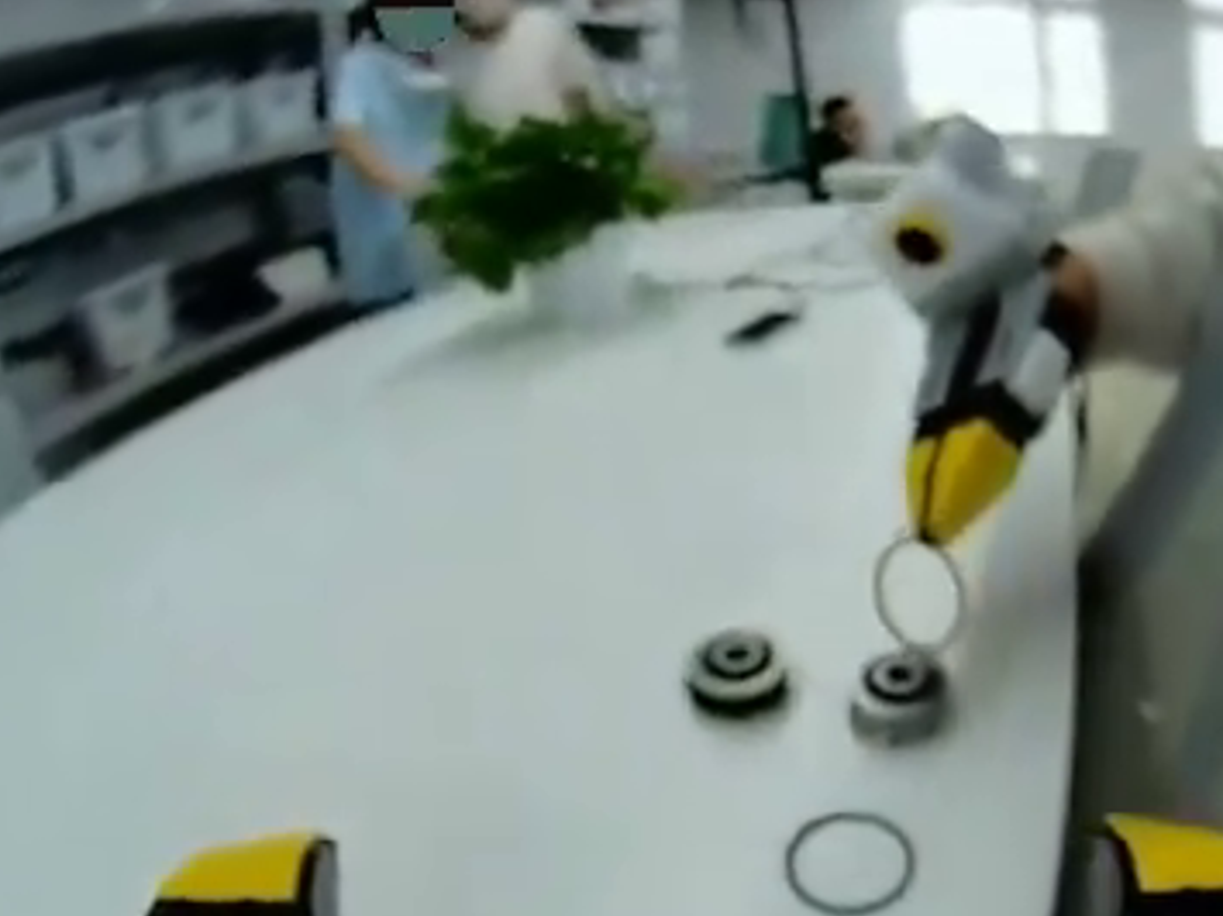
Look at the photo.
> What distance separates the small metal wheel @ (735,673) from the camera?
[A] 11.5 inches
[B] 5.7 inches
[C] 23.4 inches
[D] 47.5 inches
A
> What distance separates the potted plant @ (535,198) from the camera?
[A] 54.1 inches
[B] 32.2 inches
B
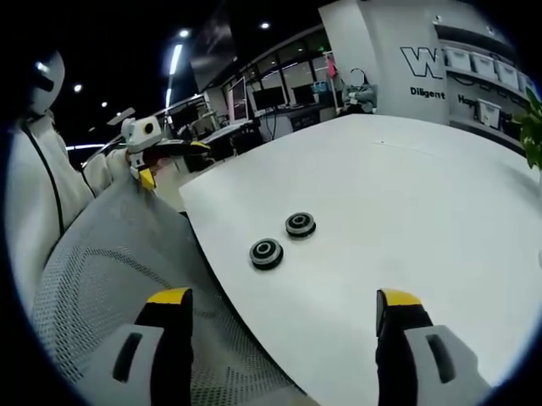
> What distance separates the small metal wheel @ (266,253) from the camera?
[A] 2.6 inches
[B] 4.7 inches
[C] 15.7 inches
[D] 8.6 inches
D
